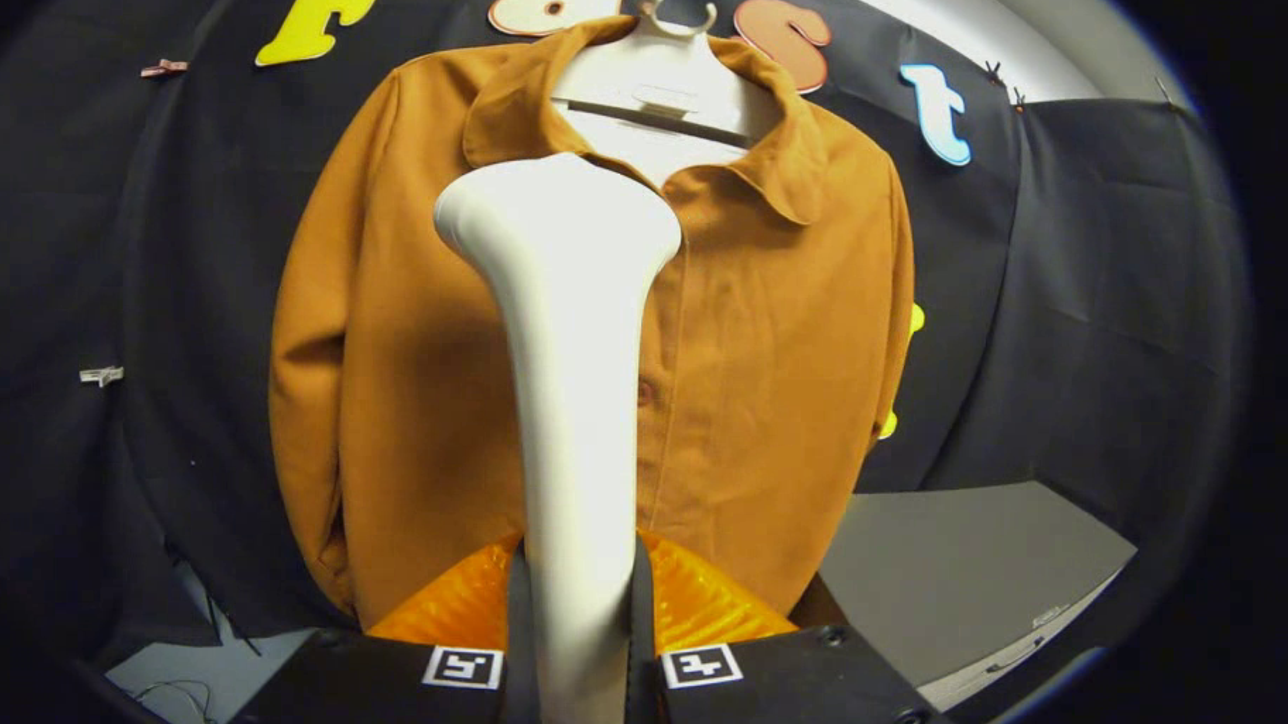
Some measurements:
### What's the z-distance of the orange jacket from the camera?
26.5 cm

